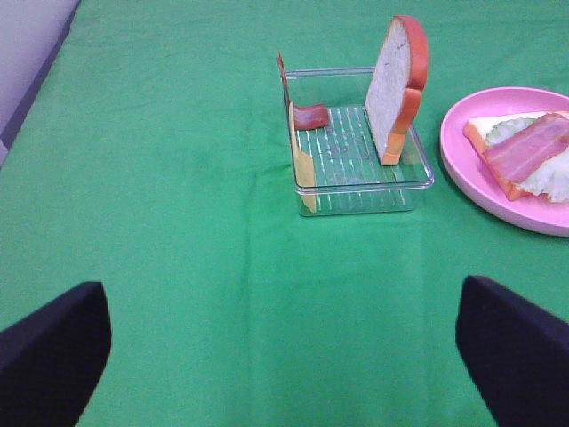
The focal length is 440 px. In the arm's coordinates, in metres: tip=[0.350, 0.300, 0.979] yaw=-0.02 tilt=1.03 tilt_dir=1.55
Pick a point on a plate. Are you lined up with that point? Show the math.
Plate: at (530, 213)
Spot straight below the gripper: below the image
Offset right in the image ≈ 0.252 m
Offset up in the image ≈ 0.206 m
Image right, in the arm's axes = (cos(yaw), sin(yaw)) = (cos(-0.02), sin(-0.02)) = (1.000, -0.020)
Image up, in the arm's axes = (-sin(yaw), cos(yaw)) = (0.020, 1.000)
Move = offset right · image right + offset up · image up = 0.252 · (1.000, -0.020) + 0.206 · (0.020, 1.000) = (0.256, 0.201) m
New position = tip + move = (0.350, 0.300) + (0.256, 0.201) = (0.606, 0.501) m
Length of the move = √(0.256² + 0.201²) = 0.325 m
Lined up (within 0.02 m)? 0.325 ≥ 0.02, so no
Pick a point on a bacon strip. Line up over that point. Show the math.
Bacon strip: at (512, 159)
Spot straight below the gripper: below the image
Offset right in the image ≈ 0.242 m
Offset up in the image ≈ 0.259 m
Image right, in the arm's axes = (cos(yaw), sin(yaw)) = (cos(-0.02), sin(-0.02)) = (1.000, -0.020)
Image up, in the arm's axes = (-sin(yaw), cos(yaw)) = (0.020, 1.000)
Move = offset right · image right + offset up · image up = 0.242 · (1.000, -0.020) + 0.259 · (0.020, 1.000) = (0.247, 0.254) m
New position = tip + move = (0.350, 0.300) + (0.247, 0.254) = (0.597, 0.554) m
Length of the move = √(0.247² + 0.254²) = 0.354 m
Already lined up (within 0.02 m)? 0.354 ≥ 0.02, so no
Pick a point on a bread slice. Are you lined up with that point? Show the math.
Bread slice: at (402, 67)
Spot straight below the gripper: below the image
Offset right in the image ≈ 0.120 m
Offset up in the image ≈ 0.308 m
Image right, in the arm's axes = (cos(yaw), sin(yaw)) = (cos(-0.02), sin(-0.02)) = (1.000, -0.020)
Image up, in the arm's axes = (-sin(yaw), cos(yaw)) = (0.020, 1.000)
Move = offset right · image right + offset up · image up = 0.120 · (1.000, -0.020) + 0.308 · (0.020, 1.000) = (0.126, 0.306) m
New position = tip + move = (0.350, 0.300) + (0.126, 0.306) = (0.476, 0.606) m
Length of the move = √(0.126² + 0.306²) = 0.331 m
Lined up (within 0.02 m)? 0.331 ≥ 0.02, so no
